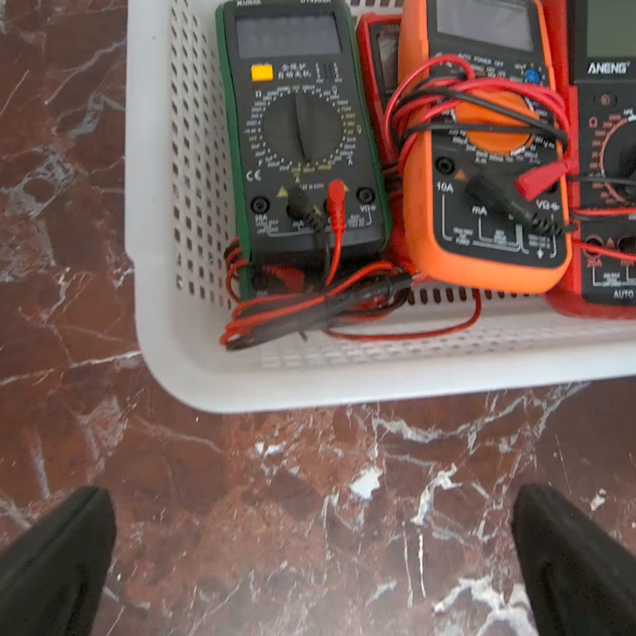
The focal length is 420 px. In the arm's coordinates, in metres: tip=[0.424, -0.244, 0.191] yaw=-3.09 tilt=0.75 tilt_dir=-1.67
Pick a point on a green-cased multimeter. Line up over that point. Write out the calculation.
Green-cased multimeter: at (303, 137)
Going straight down, the gripper lands at: (274, 435)
Gap right in the picture: about 0.009 m
Gap up in the picture: about 0.147 m
Picture right, in the arm's axes = (cos(yaw), sin(yaw)) = (cos(-3.09), sin(-3.09)) = (-0.999, -0.052)
Picture up, in the arm's axes = (-sin(yaw), cos(yaw)) = (0.052, -0.999)
Move = gap right * picture right + gap up * picture up = 0.009 * (-0.999, -0.052) + 0.147 * (0.052, -0.999) = (-0.001, -0.147) m
Target = tip + move = (0.424, -0.244) + (-0.001, -0.147) = (0.423, -0.391) m
Distance to move = sqrt((-0.001)^2 + (-0.147)^2) = 0.147 m
Lined up before moving (within 0.02 m)? 0.147 >= 0.02, so no
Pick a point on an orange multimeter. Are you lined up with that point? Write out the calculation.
Orange multimeter: at (483, 145)
Going straight down, the gripper lands at: (274, 435)
Gap right in the picture: about 0.094 m
Gap up in the picture: about 0.132 m
Picture right, in the arm's axes = (cos(yaw), sin(yaw)) = (cos(-3.09), sin(-3.09)) = (-0.999, -0.052)
Picture up, in the arm's axes = (-sin(yaw), cos(yaw)) = (0.052, -0.999)
Move = gap right * picture right + gap up * picture up = 0.094 * (-0.999, -0.052) + 0.132 * (0.052, -0.999) = (-0.087, -0.137) m
Target = tip + move = (0.424, -0.244) + (-0.087, -0.137) = (0.337, -0.381) m
Distance to move = sqrt((-0.087)^2 + (-0.137)^2) = 0.162 m
Lined up (within 0.02 m)? 0.162 >= 0.02, so no
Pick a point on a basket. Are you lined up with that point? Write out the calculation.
Basket: at (493, 379)
Going straight down, the gripper lands at: (274, 435)
Gap right in the picture: about 0.090 m
Gap up in the picture: about 0.028 m
Picture right, in the arm's axes = (cos(yaw), sin(yaw)) = (cos(-3.09), sin(-3.09)) = (-0.999, -0.052)
Picture up, in the arm's axes = (-sin(yaw), cos(yaw)) = (0.052, -0.999)
Move = gap right * picture right + gap up * picture up = 0.090 * (-0.999, -0.052) + 0.028 * (0.052, -0.999) = (-0.088, -0.033) m
Target = tip + move = (0.424, -0.244) + (-0.088, -0.033) = (0.336, -0.277) m
Distance to move = sqrt((-0.088)^2 + (-0.033)^2) = 0.094 m
Lined up (within 0.02 m)? 0.094 >= 0.02, so no
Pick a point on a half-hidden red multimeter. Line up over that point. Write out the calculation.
Half-hidden red multimeter: at (381, 53)
Going straight down, the gripper lands at: (274, 435)
Gap right in the picture: about 0.063 m
Gap up in the picture: about 0.224 m
Picture right, in the arm's axes = (cos(yaw), sin(yaw)) = (cos(-3.09), sin(-3.09)) = (-0.999, -0.052)
Picture up, in the arm's axes = (-sin(yaw), cos(yaw)) = (0.052, -0.999)
Move = gap right * picture right + gap up * picture up = 0.063 * (-0.999, -0.052) + 0.224 * (0.052, -0.999) = (-0.051, -0.227) m
Target = tip + move = (0.424, -0.244) + (-0.051, -0.227) = (0.373, -0.471) m
Distance to move = sqrt((-0.051)^2 + (-0.227)^2) = 0.233 m
Lined up before moving (within 0.02 m)? 0.233 >= 0.02, so no
